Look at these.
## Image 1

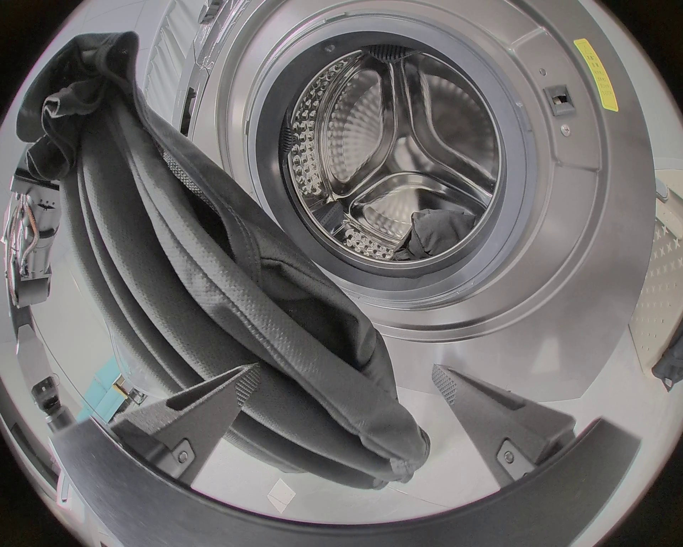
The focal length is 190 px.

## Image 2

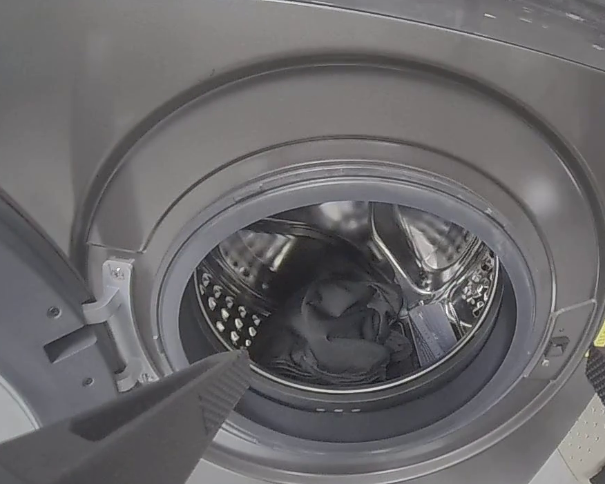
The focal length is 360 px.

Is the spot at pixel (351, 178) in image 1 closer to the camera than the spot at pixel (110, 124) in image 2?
No
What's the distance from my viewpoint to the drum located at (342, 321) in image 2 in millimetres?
496 mm
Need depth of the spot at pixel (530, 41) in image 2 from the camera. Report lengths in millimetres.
153 mm
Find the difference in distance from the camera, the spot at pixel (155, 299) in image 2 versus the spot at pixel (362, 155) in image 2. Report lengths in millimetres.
65 mm
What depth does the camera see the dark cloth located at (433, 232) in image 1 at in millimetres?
283 mm
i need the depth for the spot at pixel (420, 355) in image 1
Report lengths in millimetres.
279 mm
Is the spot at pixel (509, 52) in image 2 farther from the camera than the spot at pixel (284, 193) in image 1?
No
